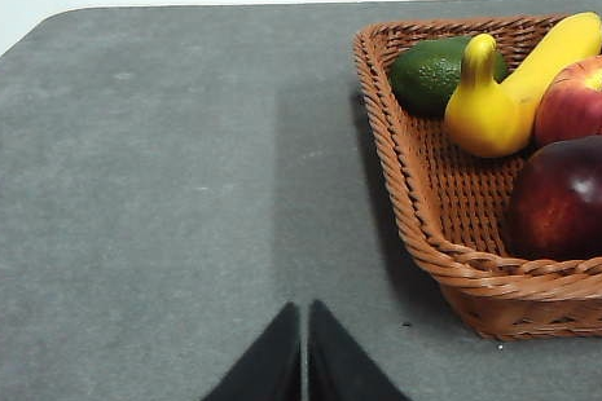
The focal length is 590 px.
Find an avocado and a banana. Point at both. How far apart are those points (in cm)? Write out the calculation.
Avocado: at (442, 73), depth ≈ 40.3 cm
Banana: at (556, 53), depth ≈ 39.3 cm
Difference across the image ≈ 7.4 cm
Depth difference = 40.3 − 39.3 = 1.0 cm
Distance = √(difference across the image² + depth difference²) = √(7.4² + 1.0²) = 7.5 cm
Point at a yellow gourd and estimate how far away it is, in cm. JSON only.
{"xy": [486, 106], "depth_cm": 32.2}
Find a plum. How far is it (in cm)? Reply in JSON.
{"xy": [580, 198], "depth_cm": 25.6}
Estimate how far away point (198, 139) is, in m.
0.434
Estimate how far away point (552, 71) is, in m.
0.377
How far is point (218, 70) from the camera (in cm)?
54.4
